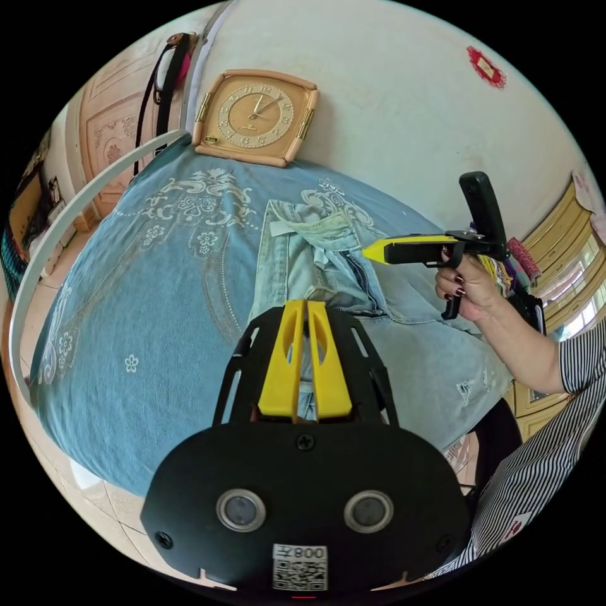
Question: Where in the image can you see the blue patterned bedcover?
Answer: (145, 303)

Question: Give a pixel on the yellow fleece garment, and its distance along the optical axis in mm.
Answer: There isn't a yellow fleece garment in this view.

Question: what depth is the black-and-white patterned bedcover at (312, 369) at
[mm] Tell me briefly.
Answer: No black-and-white patterned bedcover in view, so I can't say.

